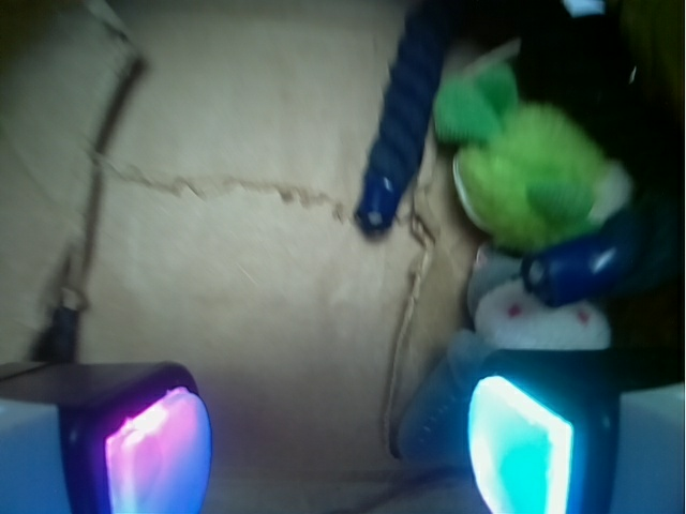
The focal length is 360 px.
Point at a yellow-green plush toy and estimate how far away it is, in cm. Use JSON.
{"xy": [537, 184], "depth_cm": 9.2}
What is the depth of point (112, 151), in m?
0.109
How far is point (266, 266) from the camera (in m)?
0.112
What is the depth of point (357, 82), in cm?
12.0
